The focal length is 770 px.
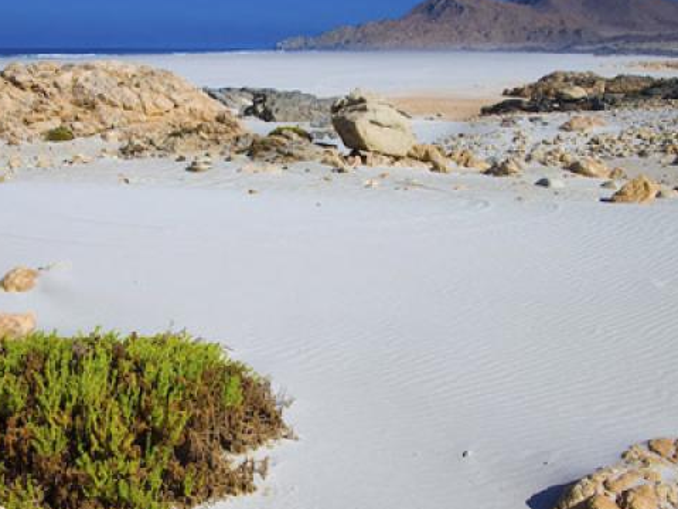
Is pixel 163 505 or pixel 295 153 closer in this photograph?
pixel 163 505

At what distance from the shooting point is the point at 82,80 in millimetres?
19753

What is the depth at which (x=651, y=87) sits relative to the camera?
37.1 m

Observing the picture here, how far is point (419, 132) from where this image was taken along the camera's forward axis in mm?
26337

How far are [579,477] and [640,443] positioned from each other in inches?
28.2

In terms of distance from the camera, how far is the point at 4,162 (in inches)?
632

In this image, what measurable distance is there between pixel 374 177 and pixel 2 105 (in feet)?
32.1

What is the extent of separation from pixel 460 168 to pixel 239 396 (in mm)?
13179

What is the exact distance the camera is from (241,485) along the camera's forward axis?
431 centimetres

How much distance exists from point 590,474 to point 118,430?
2.71 metres

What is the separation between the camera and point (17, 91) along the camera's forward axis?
1911 cm

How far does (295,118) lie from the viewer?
26.6 metres

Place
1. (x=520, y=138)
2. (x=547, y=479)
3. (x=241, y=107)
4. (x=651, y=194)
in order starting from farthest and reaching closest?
1. (x=241, y=107)
2. (x=520, y=138)
3. (x=651, y=194)
4. (x=547, y=479)

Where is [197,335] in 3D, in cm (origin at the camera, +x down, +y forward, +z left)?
(75, 709, 132)

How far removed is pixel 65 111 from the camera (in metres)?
19.2

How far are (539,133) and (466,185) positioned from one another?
11406mm

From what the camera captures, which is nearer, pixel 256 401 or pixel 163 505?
pixel 163 505

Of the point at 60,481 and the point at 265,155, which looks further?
the point at 265,155

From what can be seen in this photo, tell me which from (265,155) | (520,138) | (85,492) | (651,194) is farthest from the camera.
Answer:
(520,138)

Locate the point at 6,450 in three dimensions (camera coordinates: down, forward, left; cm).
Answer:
(105, 399, 180)

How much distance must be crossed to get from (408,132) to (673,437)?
13.4m

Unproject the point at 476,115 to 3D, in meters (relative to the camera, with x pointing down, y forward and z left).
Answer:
(-5.55, 31.96, -5.46)

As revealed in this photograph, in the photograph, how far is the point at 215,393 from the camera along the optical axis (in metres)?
4.81
